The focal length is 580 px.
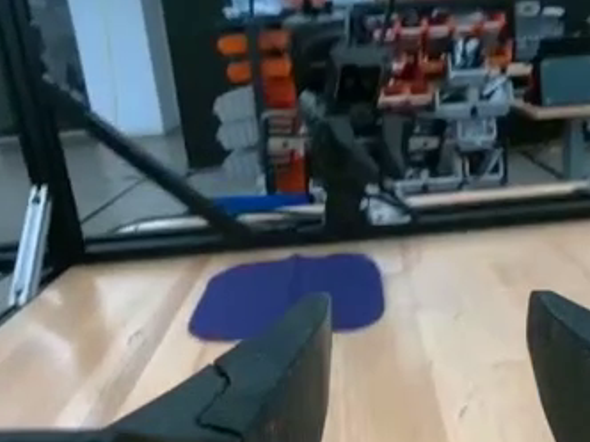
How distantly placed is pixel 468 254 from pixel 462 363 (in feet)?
0.76

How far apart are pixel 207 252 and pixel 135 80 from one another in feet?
16.29

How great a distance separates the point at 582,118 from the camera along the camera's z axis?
2.11m

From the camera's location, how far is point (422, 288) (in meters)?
0.58

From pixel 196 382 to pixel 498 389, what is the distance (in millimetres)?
380

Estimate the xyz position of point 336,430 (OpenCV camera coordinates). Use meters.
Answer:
(0.029, 0.141, 0.387)

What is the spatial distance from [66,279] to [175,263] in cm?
12.8

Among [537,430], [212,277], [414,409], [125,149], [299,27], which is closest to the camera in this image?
[537,430]

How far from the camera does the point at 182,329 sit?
1.858ft

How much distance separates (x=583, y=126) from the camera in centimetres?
249.7

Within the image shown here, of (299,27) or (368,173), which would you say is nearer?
(368,173)

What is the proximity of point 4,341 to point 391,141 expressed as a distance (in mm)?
416

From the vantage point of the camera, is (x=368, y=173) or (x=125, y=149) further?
(x=125, y=149)

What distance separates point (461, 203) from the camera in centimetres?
77.2

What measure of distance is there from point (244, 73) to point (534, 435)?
8.413ft

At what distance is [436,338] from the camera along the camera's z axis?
480mm

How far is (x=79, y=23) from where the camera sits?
5.35 meters

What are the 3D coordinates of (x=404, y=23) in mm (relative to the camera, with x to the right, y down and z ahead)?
(437, -785, 2248)

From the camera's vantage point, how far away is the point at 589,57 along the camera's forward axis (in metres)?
2.11

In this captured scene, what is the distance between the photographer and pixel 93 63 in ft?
17.67

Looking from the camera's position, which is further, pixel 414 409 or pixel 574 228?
pixel 574 228

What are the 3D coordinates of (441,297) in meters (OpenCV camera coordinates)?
(0.144, 0.075, 0.552)

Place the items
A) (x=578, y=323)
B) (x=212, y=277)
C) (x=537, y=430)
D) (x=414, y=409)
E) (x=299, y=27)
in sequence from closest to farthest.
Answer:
(x=578, y=323)
(x=537, y=430)
(x=414, y=409)
(x=299, y=27)
(x=212, y=277)
